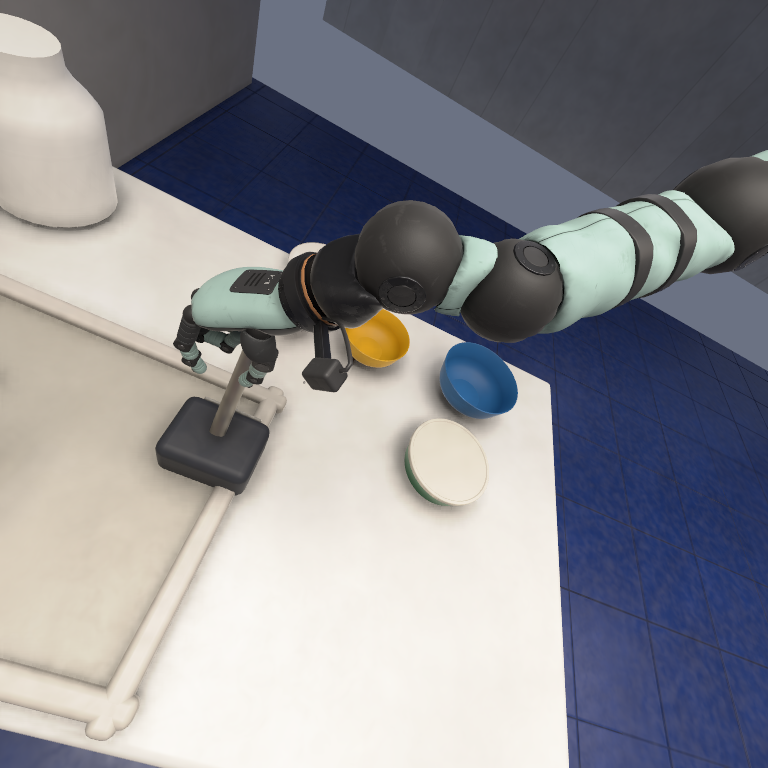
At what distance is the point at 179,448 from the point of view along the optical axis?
20.49 inches

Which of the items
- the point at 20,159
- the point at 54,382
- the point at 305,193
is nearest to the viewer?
the point at 54,382

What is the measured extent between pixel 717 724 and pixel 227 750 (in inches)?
90.46

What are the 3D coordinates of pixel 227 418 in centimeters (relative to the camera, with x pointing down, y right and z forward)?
(4.7, -21.2, 52.9)

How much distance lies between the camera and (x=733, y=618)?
204.5 cm

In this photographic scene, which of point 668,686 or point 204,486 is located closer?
point 204,486

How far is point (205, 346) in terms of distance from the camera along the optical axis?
70.3cm

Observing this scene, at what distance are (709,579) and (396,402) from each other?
2420 millimetres

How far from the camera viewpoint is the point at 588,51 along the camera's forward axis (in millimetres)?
4042

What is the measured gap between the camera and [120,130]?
6.311 feet

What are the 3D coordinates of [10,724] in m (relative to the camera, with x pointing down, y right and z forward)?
(0.348, -0.381, 0.398)

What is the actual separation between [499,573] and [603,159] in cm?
562.6

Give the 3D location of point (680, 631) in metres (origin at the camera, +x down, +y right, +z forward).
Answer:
(1.186, 1.421, 1.869)

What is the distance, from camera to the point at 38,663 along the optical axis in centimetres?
41.2

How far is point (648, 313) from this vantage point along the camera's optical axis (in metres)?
3.618

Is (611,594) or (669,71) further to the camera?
(669,71)

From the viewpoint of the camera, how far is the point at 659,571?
2.016 meters

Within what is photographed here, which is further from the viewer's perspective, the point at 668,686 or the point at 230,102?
the point at 230,102

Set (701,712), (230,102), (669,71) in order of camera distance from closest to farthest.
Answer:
(701,712) < (230,102) < (669,71)

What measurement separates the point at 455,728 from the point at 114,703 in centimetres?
43.1

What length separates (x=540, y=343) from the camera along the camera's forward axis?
2.680m

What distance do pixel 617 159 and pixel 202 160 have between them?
4763mm

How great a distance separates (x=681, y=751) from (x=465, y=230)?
123.92 inches
